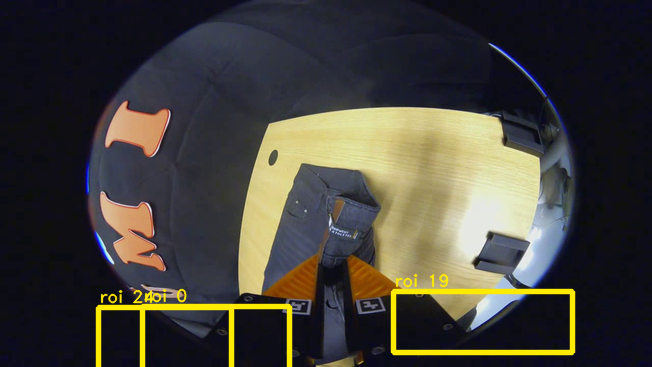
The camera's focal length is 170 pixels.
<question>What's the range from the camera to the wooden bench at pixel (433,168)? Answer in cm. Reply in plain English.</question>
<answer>20.5 cm, roughly.</answer>
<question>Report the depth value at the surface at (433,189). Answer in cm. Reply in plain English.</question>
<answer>Looks like 20.1 cm.</answer>
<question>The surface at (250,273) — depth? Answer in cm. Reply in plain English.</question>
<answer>Estimated at 50.5 cm.</answer>
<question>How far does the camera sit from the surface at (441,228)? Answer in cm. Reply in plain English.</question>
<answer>Looks like 18.1 cm.</answer>
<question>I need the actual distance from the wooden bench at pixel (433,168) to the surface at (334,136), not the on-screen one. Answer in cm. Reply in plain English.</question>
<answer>I'd say 21.5 cm.</answer>
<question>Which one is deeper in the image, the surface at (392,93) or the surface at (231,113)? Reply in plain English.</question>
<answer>The surface at (392,93) is further away.</answer>
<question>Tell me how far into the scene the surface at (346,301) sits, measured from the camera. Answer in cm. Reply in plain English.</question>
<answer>About 7.2 cm from the camera.</answer>
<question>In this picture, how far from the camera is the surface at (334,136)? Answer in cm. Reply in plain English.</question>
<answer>I'd say 33.8 cm.</answer>
